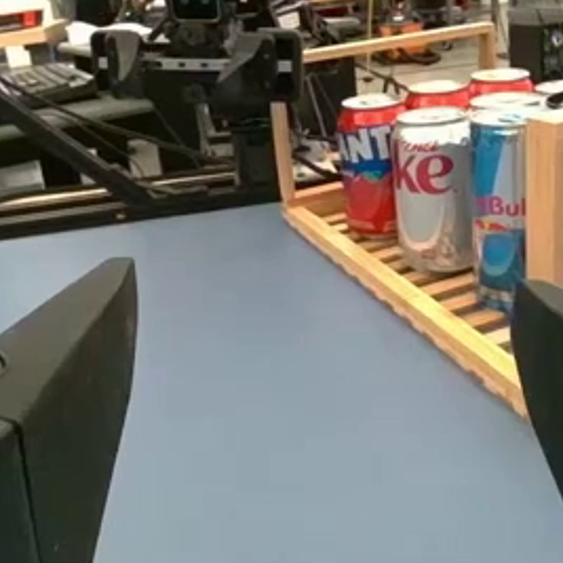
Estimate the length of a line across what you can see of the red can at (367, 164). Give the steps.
Real span ≈ 12.6 cm
Opposite edges: (362, 235), (372, 94)
Span in pixels = √((372 − 362)² + (235 − 94)²) = 141 px
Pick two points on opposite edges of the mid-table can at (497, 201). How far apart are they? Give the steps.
Real span ≈ 13.6 cm
Opposite edges: (497, 110), (497, 311)
Span in pixels = 311 − 110 = 201 px
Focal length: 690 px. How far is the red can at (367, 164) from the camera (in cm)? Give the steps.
Distance from the camera = focal length × real span ÷ span in pixels = 690 × 12.6 ÷ 141 = 61.7 cm
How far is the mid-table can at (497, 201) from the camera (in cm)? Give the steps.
Distance from the camera = focal length × real span ÷ span in pixels = 690 × 13.6 ÷ 201 = 46.7 cm
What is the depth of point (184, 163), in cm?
103.7
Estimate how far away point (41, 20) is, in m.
3.082
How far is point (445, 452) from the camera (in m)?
0.351
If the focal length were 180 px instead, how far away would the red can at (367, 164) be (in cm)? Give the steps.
Distance from the camera = focal length × real span ÷ span in pixels = 180 × 12.6 ÷ 141 = 16.1 cm
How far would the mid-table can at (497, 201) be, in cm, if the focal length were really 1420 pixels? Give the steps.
Distance from the camera = focal length × real span ÷ span in pixels = 1420 × 13.6 ÷ 201 = 96.1 cm
